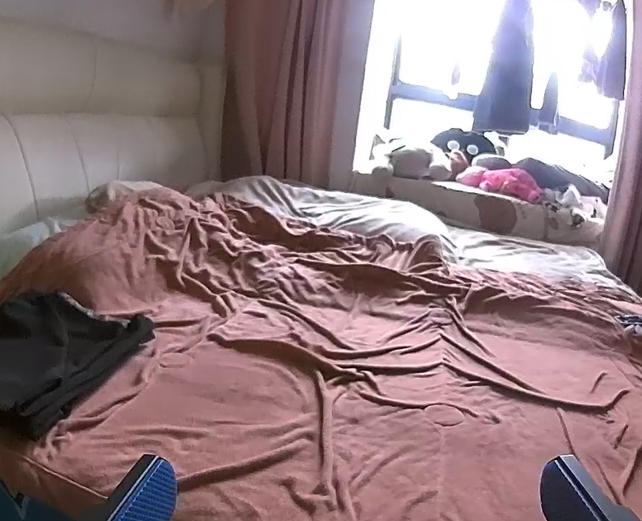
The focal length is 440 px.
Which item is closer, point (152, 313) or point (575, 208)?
point (152, 313)

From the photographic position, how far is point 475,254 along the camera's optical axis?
1.47m

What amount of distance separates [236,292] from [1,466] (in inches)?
24.08

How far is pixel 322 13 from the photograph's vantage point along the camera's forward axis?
1.71m

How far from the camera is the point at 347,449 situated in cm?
44.4

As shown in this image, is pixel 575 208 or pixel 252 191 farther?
pixel 575 208

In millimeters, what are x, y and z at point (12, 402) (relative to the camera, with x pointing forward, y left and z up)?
(375, 342, -138)

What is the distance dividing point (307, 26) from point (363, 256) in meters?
1.17

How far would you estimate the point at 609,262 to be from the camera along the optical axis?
169.1 centimetres

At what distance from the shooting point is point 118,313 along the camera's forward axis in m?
0.73

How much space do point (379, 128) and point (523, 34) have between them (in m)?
0.99

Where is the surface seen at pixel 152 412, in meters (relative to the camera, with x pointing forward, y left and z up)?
(0.474, 0.204, -0.173)

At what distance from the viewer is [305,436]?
46.2 cm

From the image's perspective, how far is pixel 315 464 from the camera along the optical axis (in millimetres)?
415

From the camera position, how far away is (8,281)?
0.70 metres

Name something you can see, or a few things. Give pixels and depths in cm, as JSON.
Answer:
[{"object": "wrinkled brown bedspread", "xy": [387, 376], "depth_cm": 61.9}, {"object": "cream padded headboard", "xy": [16, 176], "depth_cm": 85.5}, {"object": "folded black garment", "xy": [37, 351], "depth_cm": 51.4}]

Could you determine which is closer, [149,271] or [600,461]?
[600,461]

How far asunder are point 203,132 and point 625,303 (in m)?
1.74
